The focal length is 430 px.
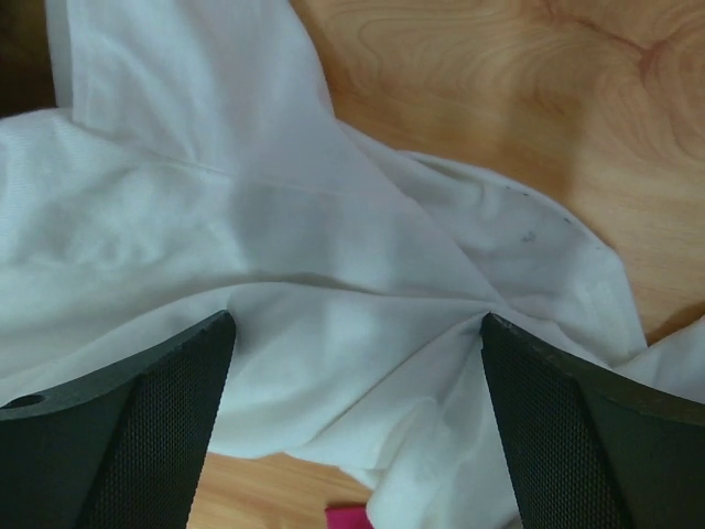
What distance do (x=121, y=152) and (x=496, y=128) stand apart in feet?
0.369

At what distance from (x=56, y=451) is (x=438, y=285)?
0.369ft

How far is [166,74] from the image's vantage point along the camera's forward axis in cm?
12.7

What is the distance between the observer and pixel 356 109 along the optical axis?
0.141 metres

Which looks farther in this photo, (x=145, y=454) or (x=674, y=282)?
(x=674, y=282)

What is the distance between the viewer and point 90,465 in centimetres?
7.0

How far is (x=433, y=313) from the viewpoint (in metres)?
0.148

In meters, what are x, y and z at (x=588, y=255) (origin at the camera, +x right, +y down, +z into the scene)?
(0.075, -0.004, 0.140)

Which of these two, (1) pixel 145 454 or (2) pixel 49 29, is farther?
(2) pixel 49 29

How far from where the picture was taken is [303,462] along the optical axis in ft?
0.703

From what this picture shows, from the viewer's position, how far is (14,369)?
153 millimetres

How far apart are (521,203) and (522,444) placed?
74 mm

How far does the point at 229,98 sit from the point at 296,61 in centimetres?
2.4

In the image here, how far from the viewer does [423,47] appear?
0.129 m

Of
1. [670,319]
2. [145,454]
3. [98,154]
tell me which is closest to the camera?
[145,454]

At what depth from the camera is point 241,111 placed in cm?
13.4

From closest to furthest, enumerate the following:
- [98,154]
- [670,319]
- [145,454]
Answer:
[145,454]
[98,154]
[670,319]

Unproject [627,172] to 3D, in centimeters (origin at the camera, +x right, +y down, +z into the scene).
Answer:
(8.1, -2.9, 12.8)

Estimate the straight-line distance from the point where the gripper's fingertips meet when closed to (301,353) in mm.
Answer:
22

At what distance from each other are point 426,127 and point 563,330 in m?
0.085

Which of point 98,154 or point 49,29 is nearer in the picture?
point 98,154

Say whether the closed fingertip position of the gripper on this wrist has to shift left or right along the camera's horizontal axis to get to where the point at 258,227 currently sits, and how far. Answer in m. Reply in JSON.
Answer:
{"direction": "left", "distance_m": 0.033}

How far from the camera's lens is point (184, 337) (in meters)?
0.116

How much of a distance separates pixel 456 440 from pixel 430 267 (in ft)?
0.214

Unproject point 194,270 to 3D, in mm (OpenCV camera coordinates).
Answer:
(-56, 1, 146)

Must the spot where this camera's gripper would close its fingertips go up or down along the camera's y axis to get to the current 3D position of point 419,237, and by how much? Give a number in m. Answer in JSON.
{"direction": "up", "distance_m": 0.030}

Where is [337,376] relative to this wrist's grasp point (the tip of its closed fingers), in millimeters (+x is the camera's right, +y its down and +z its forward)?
(-7, 19, 6)
